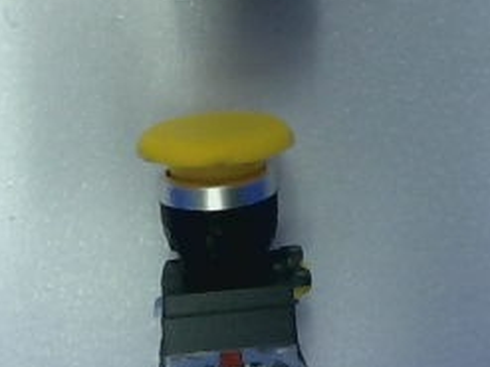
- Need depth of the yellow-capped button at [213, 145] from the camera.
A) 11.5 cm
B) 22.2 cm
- B
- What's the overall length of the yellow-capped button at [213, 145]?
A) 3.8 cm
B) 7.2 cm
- A
